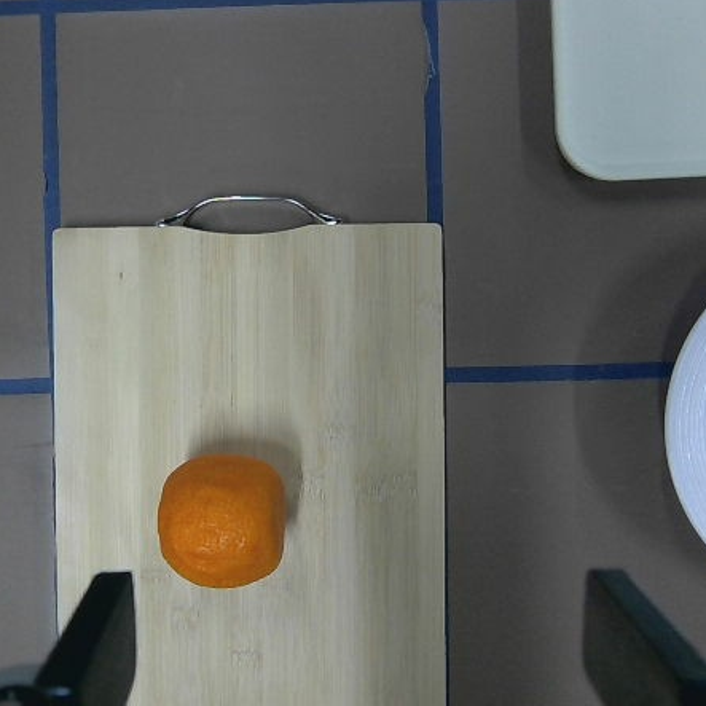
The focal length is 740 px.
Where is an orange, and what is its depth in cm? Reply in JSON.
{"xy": [222, 499], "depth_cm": 39.5}
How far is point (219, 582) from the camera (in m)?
0.40
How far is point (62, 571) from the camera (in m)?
0.47
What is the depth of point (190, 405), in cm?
45.8
